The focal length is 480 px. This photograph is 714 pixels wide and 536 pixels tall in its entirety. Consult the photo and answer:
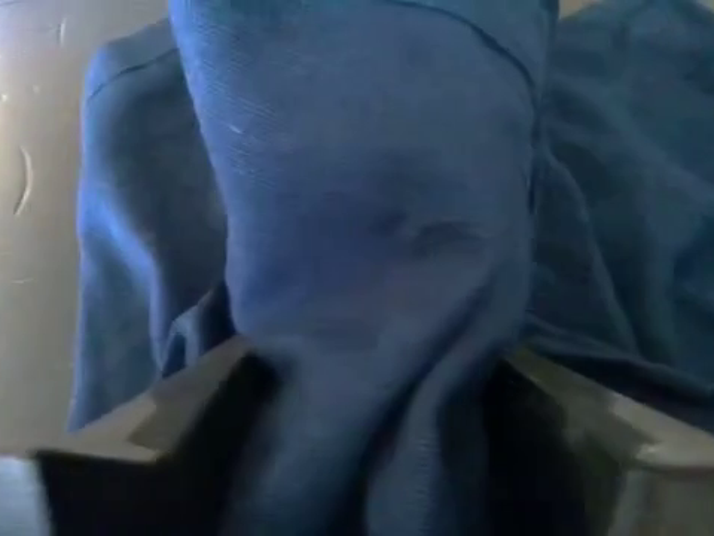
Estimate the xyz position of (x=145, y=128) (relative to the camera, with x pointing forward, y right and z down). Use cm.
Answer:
(12.9, -5.8, -3.8)

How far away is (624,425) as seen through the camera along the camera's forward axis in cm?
6.8

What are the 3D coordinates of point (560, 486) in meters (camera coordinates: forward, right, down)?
(0.076, 0.031, 0.034)

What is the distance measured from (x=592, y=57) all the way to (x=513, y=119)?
0.239 feet

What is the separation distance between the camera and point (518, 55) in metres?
0.106

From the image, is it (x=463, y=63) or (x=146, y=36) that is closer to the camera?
(x=463, y=63)

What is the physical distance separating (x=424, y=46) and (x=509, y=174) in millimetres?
31

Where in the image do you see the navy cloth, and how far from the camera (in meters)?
(366, 224), 0.093 meters

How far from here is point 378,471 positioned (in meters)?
0.085

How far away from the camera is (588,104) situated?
144mm

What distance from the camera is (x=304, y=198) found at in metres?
0.091

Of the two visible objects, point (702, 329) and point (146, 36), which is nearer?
point (702, 329)

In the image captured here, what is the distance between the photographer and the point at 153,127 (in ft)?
0.426

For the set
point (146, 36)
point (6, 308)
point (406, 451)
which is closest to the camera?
point (406, 451)

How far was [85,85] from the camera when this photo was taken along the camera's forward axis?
0.437 ft

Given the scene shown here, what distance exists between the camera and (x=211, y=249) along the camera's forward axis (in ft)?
0.388

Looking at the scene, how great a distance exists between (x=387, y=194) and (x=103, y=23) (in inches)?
4.70

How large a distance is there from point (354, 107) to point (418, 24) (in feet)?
0.075
